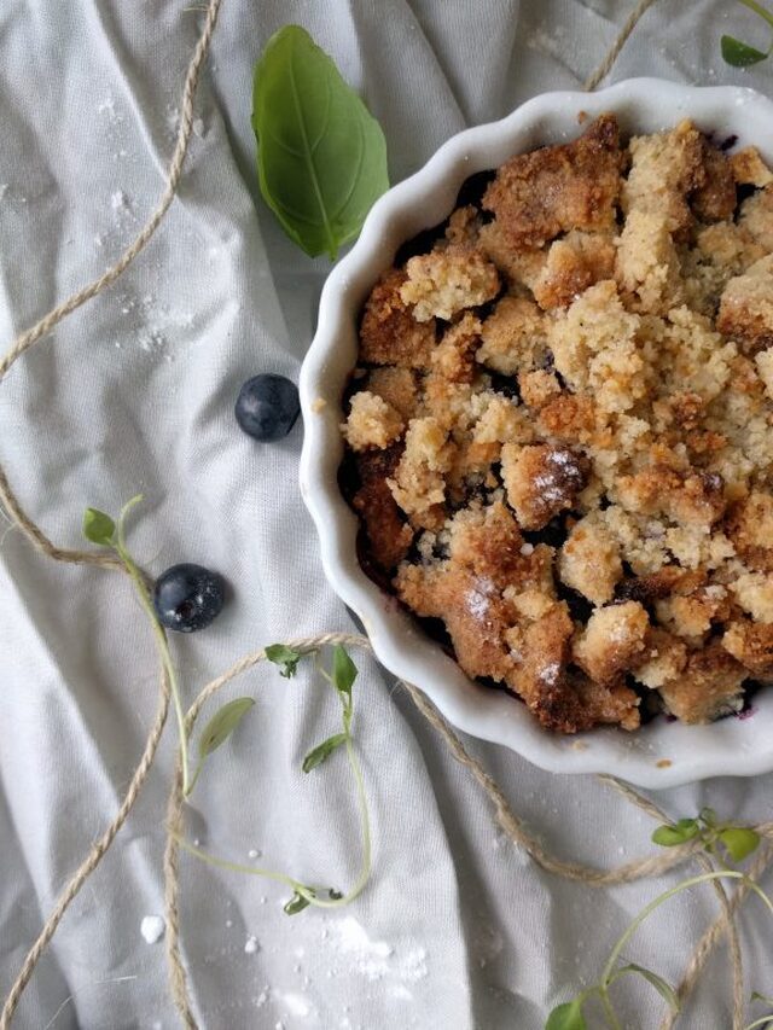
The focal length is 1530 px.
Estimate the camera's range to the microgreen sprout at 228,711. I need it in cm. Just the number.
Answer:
30.2
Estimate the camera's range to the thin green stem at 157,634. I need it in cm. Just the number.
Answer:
30.1
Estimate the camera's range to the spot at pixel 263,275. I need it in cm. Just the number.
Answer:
30.1
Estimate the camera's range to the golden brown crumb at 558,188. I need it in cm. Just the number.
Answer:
26.9
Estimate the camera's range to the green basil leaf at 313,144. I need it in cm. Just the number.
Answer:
29.3
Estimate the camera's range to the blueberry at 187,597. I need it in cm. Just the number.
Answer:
29.9
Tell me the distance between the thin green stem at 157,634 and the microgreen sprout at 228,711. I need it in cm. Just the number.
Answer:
2.1
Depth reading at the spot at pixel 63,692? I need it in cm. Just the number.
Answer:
30.2
